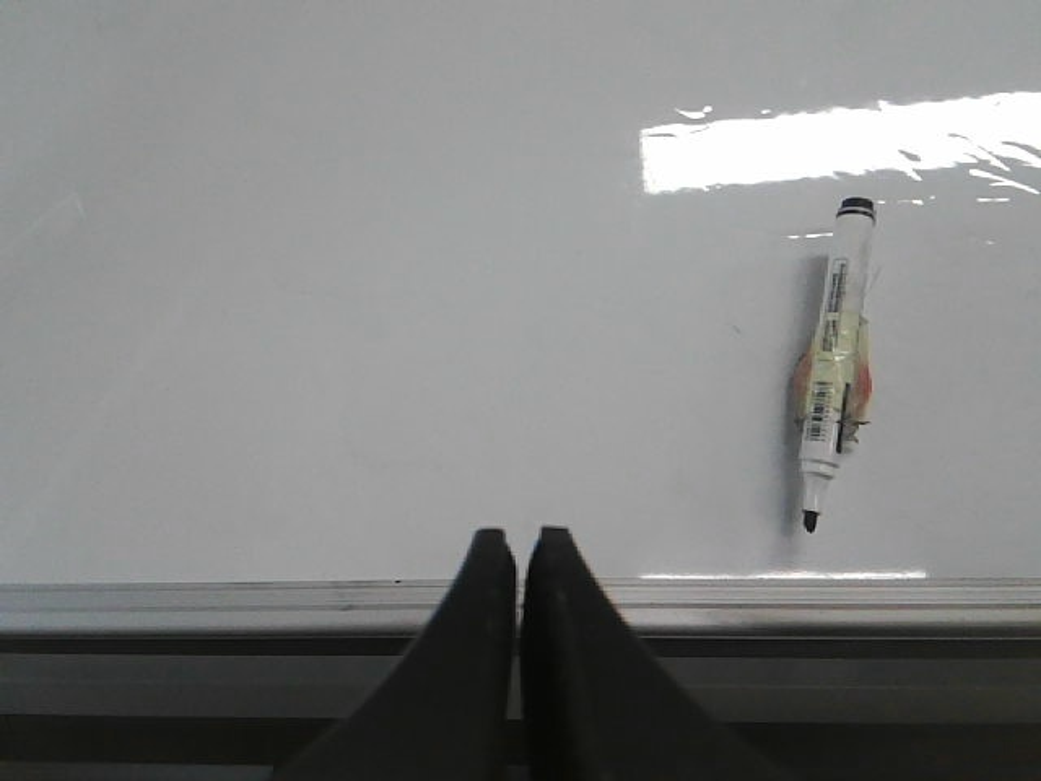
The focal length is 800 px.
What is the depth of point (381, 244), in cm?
36.6
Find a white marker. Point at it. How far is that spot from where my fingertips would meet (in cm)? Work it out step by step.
Where the fingertips would meet: pixel (518, 586), depth ≈ 11.6 cm
White marker: pixel (840, 381), depth ≈ 31.1 cm
Forward = object depth - fingertip depth = 31.1 - 11.6 = 19.5 cm
Right of the fingertips ≈ 12.4 cm
Down from the fingertips ≈ -2.4 cm
Total distance = √(forward² + right² + down²) = √(19.5² + 12.4² + (-2.4)²) = 23.2 cm
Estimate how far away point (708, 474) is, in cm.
32.6
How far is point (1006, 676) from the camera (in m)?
0.32
